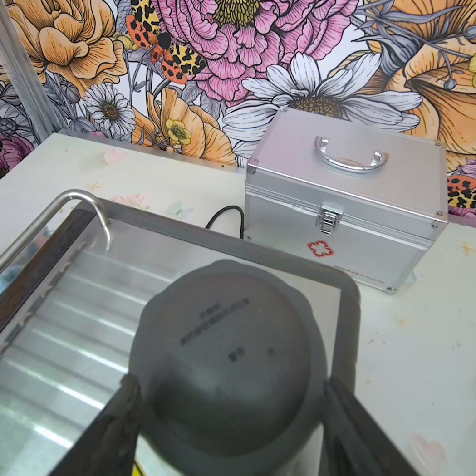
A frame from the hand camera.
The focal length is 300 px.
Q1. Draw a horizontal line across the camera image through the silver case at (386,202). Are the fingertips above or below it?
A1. below

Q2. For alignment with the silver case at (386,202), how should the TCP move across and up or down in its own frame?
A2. 7.5 in to the right / 2.7 in down

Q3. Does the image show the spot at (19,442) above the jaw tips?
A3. no

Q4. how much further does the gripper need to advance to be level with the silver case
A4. ~11.3 in

